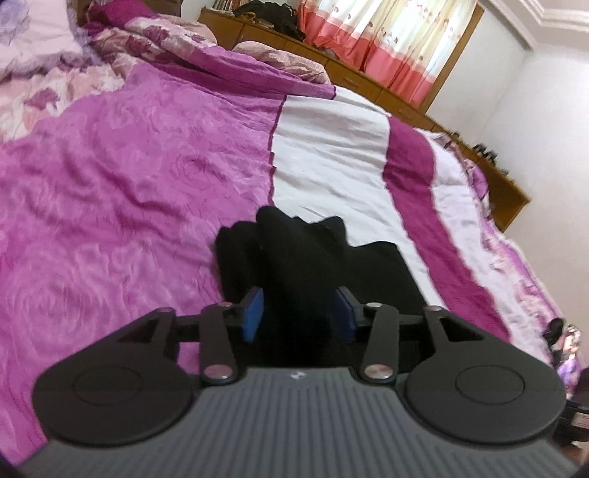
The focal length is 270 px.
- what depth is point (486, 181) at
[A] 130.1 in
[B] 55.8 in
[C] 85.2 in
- C
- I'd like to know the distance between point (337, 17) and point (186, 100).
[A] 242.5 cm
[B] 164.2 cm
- A
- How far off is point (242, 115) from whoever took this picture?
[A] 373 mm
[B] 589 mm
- B
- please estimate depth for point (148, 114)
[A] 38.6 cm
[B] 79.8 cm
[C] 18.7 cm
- A
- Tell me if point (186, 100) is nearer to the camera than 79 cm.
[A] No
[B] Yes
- B
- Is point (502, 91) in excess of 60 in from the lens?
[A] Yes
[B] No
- A
